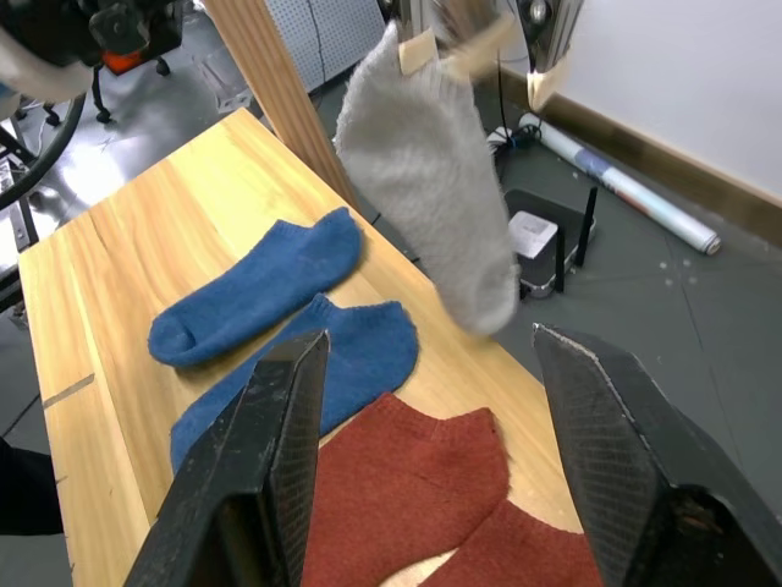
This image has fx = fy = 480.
Would an on-camera flash light the light grey sock at [411, 141] less strongly than the white tube? Format: JSON
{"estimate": "no"}
With view-space z negative in front of the camera, would the light grey sock at [411, 141] or the white tube have a z of smaller magnitude? Answer the white tube or the light grey sock at [411, 141]. Format: JSON
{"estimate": "the light grey sock"}
On a centred gripper, which side is a bumper pad against the white tube least needed, left or right? Format: JSON
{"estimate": "left"}
Sweeping sideways from the photo's centre, which direction gets you to the white tube before you hit the edge, right or left? Format: JSON
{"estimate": "right"}
